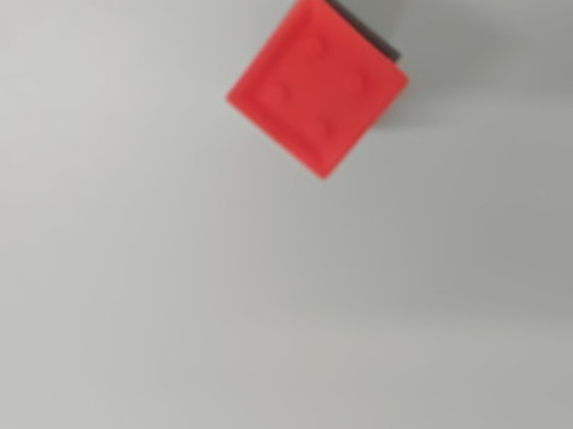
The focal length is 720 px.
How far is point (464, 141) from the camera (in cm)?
40.7
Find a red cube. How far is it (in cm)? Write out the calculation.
Location: (317, 81)
Edges: (272, 138), (360, 32)
Apparent size = √((360 − 272)² + (138 − 32)²) = 138 px
Real size ≈ 5.5 cm
Depth = focal length × real size / apparent size = 720 × 5.5 / 138 = 28.7 cm
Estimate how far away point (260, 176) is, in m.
0.411
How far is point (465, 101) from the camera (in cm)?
40.0
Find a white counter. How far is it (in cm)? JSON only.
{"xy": [113, 272], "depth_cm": 42.7}
